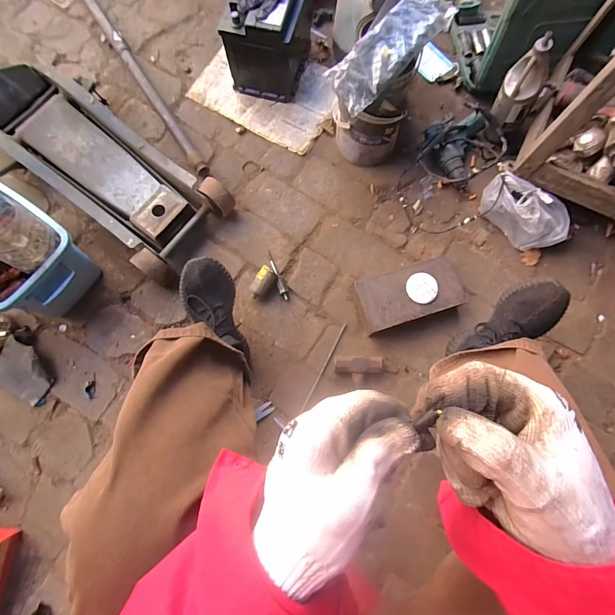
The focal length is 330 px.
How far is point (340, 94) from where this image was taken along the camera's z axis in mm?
665

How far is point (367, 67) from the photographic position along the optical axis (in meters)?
0.654

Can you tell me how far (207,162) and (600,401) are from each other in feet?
3.541

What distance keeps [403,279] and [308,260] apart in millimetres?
226

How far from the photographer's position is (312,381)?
74.3 cm

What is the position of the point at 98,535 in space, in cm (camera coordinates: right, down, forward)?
(-15.3, 16.7, 24.5)

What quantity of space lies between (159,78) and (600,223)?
1.200 meters

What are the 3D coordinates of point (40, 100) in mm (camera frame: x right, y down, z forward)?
(-601, -465, 753)

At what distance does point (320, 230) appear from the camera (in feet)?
2.707

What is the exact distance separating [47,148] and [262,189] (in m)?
0.484

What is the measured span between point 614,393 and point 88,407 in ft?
3.786

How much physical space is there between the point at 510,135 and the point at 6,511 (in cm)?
139.4

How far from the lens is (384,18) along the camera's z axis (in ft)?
2.233

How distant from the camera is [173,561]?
8.98 inches

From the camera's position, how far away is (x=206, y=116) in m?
0.897

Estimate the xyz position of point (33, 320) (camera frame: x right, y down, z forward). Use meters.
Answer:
(-0.631, 0.030, 0.770)

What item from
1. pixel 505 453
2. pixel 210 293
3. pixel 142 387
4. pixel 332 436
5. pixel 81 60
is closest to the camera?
pixel 505 453

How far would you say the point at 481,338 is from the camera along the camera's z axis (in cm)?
64.4

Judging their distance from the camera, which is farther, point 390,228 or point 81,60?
point 81,60

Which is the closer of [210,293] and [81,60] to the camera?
[210,293]

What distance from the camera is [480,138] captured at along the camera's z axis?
87.3 cm

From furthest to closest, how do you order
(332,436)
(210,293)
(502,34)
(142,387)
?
(502,34)
(210,293)
(142,387)
(332,436)

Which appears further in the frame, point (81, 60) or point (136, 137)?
point (81, 60)
